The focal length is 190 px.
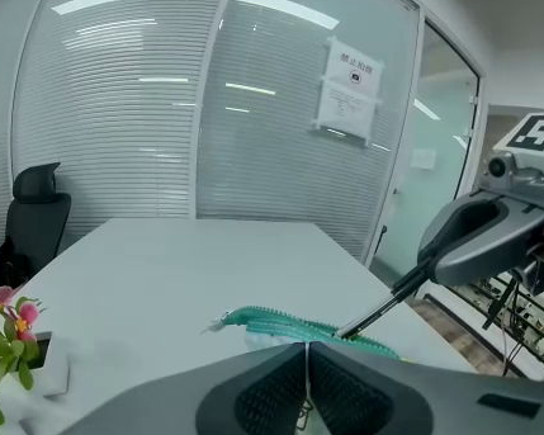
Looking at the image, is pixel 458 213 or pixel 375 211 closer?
pixel 458 213

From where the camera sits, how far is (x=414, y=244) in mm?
1767

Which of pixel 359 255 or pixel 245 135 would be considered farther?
pixel 359 255

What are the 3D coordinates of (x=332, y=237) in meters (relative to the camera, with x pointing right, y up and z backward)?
(0.362, -0.116, -1.098)

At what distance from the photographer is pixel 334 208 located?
3.434 feet

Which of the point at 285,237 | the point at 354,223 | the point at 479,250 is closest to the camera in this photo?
the point at 479,250

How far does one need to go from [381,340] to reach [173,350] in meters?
0.37

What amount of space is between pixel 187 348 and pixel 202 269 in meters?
0.24

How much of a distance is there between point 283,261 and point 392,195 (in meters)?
0.95

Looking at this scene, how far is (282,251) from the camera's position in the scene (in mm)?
626

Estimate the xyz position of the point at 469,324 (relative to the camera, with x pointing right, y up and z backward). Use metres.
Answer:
(1.961, -1.005, -1.099)

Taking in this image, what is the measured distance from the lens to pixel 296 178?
95.4 centimetres

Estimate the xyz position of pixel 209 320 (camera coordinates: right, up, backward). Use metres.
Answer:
(-0.120, -0.183, -0.317)

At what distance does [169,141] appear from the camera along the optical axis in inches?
31.09

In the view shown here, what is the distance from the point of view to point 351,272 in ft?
1.73

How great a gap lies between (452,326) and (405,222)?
125.4 centimetres

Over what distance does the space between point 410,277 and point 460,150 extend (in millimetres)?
2155

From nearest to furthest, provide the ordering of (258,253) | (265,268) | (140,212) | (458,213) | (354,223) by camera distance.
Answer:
(458,213)
(265,268)
(258,253)
(140,212)
(354,223)

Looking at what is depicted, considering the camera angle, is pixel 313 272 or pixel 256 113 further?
pixel 256 113

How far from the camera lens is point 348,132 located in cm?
92.8

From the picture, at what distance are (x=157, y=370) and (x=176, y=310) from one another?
13.2cm

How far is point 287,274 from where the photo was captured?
48.9 cm

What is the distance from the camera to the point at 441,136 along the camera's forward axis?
4.746 ft
